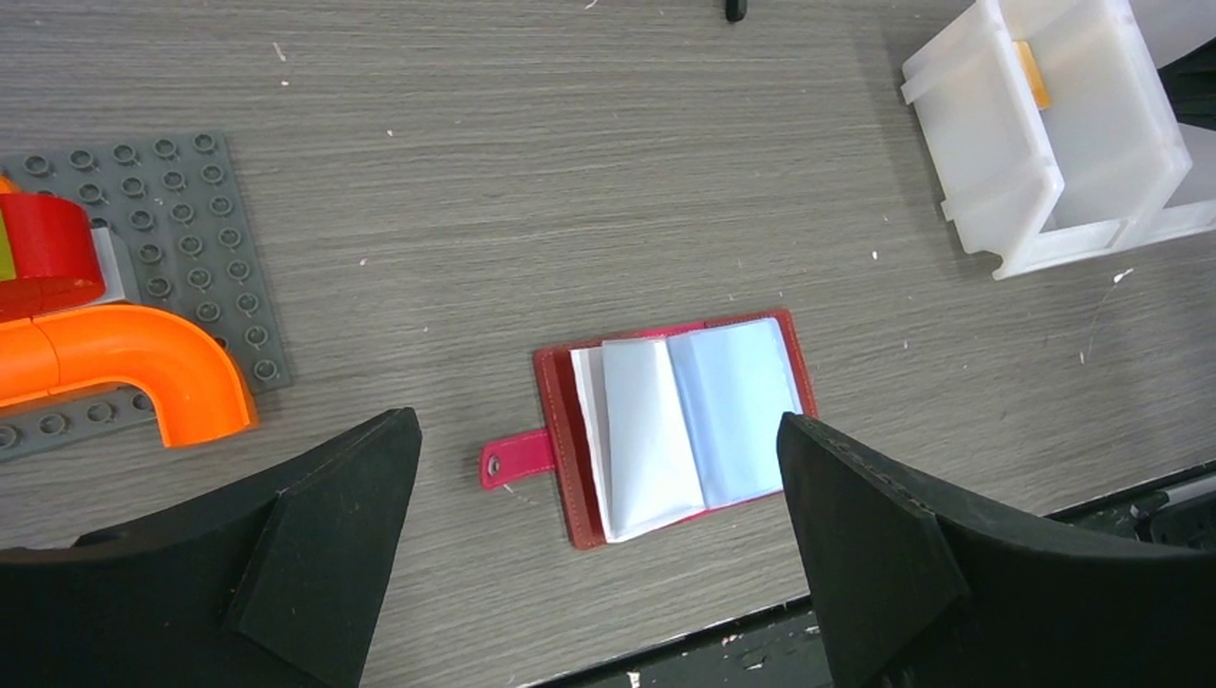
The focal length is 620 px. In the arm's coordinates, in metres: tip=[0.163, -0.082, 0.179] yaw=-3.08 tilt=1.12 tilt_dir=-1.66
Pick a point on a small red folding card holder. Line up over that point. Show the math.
Small red folding card holder: pixel (547, 450)
Going straight down, the gripper lands at: (500, 455)
Offset right in the picture ≈ 0.024 m
Offset up in the picture ≈ 0.004 m
Picture right, in the arm's axes = (cos(yaw), sin(yaw)) = (cos(-3.08), sin(-3.08)) = (-0.998, -0.062)
Picture up, in the arm's axes = (-sin(yaw), cos(yaw)) = (0.062, -0.998)
Move = offset right · picture right + offset up · picture up = 0.024 · (-0.998, -0.062) + 0.004 · (0.062, -0.998) = (-0.024, -0.005) m
Goal = tip + move = (0.163, -0.082) + (-0.024, -0.005) = (0.139, -0.087) m
Distance to move = √((-0.024)² + (-0.005)²) = 0.025 m
Lined up already (within 0.02 m)? 0.025 ≥ 0.02, so no
